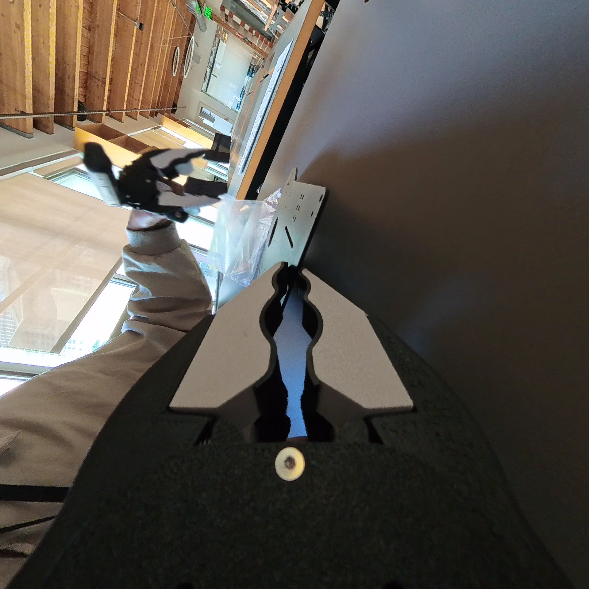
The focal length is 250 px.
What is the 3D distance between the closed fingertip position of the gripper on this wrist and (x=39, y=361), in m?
2.347

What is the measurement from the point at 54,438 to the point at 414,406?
49.2 cm

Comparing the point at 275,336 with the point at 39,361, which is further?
the point at 39,361

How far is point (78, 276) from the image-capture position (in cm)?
212.6

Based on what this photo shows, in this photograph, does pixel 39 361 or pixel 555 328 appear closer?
pixel 555 328

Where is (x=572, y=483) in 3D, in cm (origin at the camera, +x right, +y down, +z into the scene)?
(7.5, 5.1, 6.7)

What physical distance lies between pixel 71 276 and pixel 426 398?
9.175 ft

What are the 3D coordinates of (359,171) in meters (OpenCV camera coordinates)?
(0.055, -0.104, 0.208)

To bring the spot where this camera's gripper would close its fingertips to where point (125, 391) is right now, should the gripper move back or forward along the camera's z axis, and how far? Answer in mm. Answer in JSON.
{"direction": "forward", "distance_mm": 261}

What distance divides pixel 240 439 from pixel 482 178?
14.2 cm

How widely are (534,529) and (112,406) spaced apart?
1.576 ft

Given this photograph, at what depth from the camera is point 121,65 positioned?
4.988m

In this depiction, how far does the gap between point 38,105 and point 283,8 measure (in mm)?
3667

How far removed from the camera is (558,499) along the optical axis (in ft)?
0.223

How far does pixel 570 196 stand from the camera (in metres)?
0.083

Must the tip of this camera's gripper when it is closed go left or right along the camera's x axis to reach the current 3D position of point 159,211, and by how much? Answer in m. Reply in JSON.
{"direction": "left", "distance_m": 0.229}

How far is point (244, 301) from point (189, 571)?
77 millimetres

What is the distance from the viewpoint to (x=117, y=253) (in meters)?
2.555

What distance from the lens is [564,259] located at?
80mm

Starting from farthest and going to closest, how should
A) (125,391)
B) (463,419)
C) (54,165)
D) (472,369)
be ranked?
(54,165)
(125,391)
(472,369)
(463,419)

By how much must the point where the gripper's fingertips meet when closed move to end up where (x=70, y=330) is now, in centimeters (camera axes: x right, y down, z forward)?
(-157.9, 26.7, 159.0)

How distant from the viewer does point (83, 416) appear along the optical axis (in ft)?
1.237

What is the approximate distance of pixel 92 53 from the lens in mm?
4407

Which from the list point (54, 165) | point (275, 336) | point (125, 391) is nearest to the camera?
point (275, 336)

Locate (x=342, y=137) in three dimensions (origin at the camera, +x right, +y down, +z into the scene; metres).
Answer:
(0.050, -0.163, 0.257)

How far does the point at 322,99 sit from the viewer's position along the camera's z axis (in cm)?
35.1
